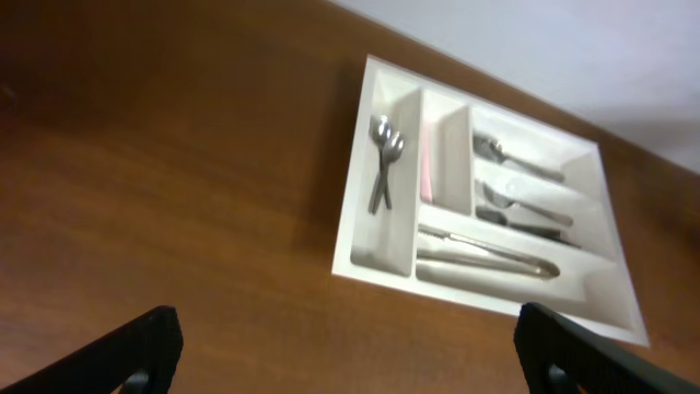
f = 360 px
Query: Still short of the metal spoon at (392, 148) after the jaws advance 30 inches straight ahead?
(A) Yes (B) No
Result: B
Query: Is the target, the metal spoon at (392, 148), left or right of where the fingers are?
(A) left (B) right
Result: B
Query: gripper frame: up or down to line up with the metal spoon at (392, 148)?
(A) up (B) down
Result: B
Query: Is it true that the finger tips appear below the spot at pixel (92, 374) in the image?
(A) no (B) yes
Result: A
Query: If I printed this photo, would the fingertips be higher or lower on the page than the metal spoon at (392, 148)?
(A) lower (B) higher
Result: A
